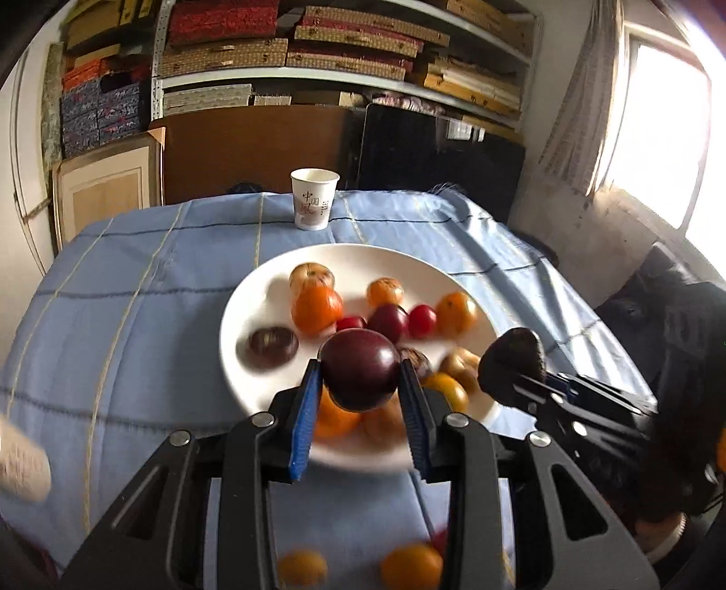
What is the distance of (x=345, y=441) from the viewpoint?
17.3cm

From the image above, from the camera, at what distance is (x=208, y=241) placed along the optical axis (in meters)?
0.360

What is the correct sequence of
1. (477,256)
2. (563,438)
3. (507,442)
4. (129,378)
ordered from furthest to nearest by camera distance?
(477,256)
(129,378)
(563,438)
(507,442)

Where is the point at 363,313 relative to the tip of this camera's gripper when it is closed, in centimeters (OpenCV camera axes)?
(0.5, -2.0, 16.1)

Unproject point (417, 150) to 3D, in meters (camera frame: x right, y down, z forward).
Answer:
(0.266, -0.675, 1.122)

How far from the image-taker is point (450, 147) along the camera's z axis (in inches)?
45.53

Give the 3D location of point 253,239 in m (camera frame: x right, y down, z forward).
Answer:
(-0.153, -0.087, 0.381)

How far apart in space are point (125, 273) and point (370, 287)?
1.083 feet

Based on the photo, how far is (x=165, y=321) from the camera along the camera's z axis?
241 mm

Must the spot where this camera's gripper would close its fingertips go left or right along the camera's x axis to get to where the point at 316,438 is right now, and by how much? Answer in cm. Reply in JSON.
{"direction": "left", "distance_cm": 2.8}

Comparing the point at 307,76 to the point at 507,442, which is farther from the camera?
the point at 307,76

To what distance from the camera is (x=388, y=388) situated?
0.382 ft

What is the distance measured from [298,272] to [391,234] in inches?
8.94

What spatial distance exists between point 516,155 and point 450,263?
1.370 m

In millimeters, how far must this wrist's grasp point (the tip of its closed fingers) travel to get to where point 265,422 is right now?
62

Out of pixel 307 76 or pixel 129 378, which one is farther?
pixel 307 76

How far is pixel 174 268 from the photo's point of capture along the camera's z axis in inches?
11.98

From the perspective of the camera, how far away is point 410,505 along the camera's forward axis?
6.17 inches

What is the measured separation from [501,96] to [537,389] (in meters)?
1.670

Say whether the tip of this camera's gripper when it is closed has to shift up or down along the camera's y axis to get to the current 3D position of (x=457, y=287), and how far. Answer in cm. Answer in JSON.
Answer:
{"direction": "up", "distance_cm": 4.8}

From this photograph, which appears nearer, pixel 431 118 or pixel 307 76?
pixel 307 76

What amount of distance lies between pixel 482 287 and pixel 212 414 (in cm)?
36.6

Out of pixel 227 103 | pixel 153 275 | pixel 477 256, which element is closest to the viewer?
pixel 153 275

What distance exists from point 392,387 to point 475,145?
1464 mm

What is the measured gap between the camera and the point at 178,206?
0.427m

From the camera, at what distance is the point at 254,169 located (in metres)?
1.044

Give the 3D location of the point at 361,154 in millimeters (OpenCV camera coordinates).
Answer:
(10, -616, 1083)
